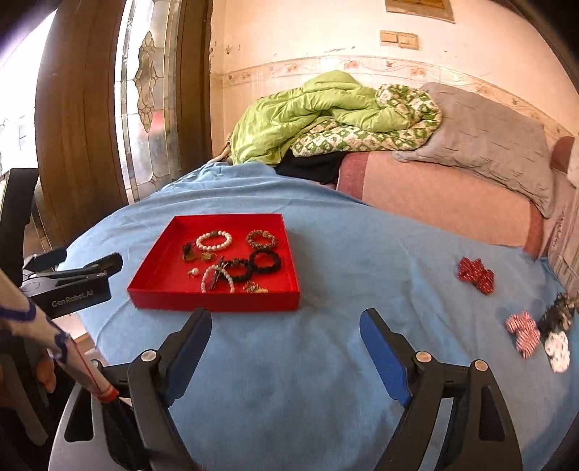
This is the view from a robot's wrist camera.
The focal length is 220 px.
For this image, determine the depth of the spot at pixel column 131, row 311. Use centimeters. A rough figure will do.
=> about 26 centimeters
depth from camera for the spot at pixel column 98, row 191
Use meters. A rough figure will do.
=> about 0.71 meters
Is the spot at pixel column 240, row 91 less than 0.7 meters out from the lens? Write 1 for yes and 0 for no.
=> 0
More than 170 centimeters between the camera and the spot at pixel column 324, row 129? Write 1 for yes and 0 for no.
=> 0
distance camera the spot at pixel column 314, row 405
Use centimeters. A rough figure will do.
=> about 17 centimeters
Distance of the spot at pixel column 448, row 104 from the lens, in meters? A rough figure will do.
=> about 0.47 meters
